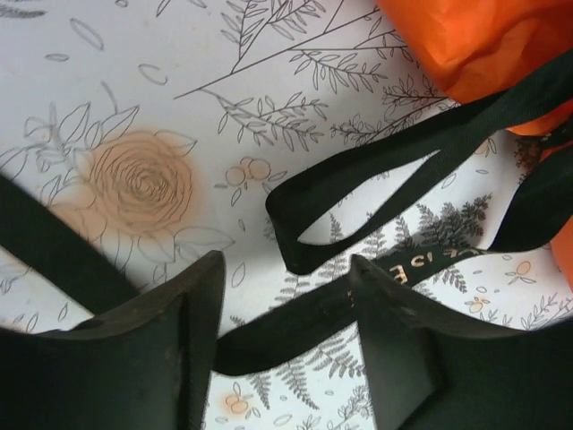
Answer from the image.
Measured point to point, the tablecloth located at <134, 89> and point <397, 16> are 97 millimetres apart.
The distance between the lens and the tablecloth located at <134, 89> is 132 millimetres.
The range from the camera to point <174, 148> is 141 millimetres.
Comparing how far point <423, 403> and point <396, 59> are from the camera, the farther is point <396, 59>.
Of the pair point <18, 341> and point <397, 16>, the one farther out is point <397, 16>.
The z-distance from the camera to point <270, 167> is 150 millimetres.
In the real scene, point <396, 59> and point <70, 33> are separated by 125 millimetres, point to point.
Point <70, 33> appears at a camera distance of 123 millimetres.
